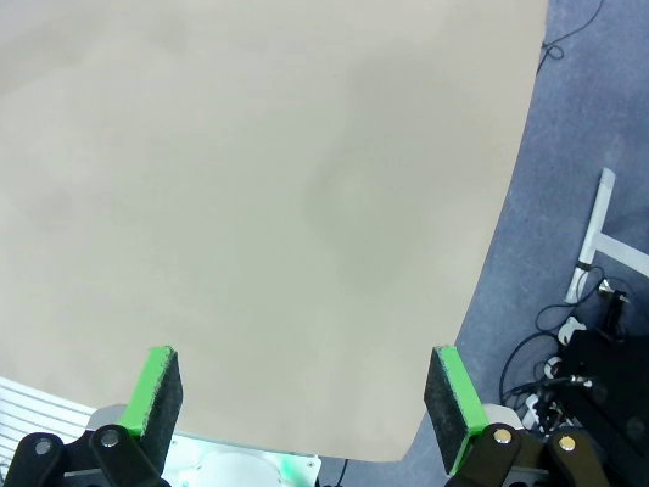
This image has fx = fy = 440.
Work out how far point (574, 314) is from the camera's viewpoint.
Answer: ~1.52 m
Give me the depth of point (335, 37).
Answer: ~0.36 m
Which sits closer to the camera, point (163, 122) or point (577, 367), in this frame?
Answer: point (163, 122)
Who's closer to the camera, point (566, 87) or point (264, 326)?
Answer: point (264, 326)
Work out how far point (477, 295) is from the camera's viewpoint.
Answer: ~1.46 m
